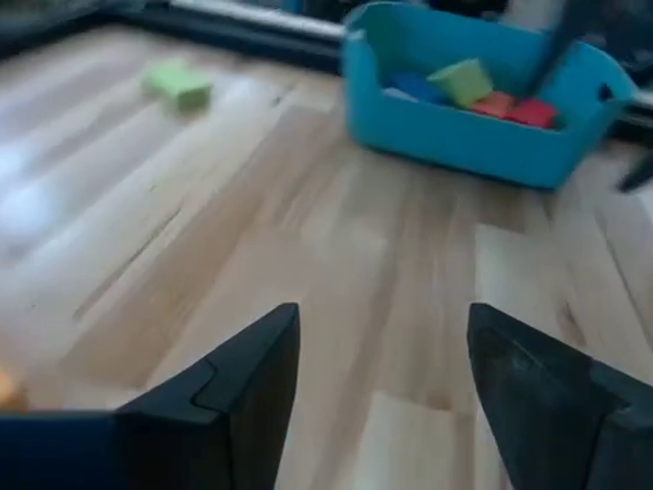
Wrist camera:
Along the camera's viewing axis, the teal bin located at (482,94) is 36.5 cm out.
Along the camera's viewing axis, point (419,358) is 20.1 cm out.
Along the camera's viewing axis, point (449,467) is 16.4 cm out.
